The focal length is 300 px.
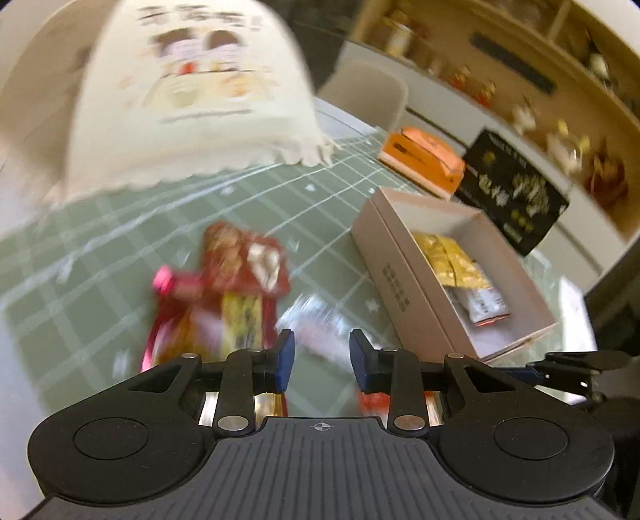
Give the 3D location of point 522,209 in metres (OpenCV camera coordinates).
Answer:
(0.397, -0.109, 0.485)

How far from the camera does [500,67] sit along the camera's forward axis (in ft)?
3.370

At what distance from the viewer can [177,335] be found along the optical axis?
172mm

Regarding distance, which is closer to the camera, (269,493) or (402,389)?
(269,493)

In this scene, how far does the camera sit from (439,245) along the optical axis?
32.4 centimetres

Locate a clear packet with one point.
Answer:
(320,324)

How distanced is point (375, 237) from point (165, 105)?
0.900 feet

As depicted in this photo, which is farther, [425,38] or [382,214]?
[425,38]

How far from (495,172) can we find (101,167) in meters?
0.638

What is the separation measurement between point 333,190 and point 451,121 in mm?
1051

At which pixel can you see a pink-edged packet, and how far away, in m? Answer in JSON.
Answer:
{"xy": [200, 324], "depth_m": 0.183}

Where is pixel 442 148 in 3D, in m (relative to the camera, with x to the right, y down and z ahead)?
(0.223, -0.213, 0.487)

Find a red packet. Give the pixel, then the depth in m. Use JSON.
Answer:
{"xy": [244, 256], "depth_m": 0.241}

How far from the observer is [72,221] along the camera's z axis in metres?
0.206

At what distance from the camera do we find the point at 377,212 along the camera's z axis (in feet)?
0.992

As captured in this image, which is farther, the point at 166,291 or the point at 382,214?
the point at 382,214

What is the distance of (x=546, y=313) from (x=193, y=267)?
1.243ft

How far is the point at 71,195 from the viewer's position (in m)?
0.220

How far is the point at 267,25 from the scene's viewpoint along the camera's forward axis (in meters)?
0.323

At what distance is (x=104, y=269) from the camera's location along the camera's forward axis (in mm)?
195
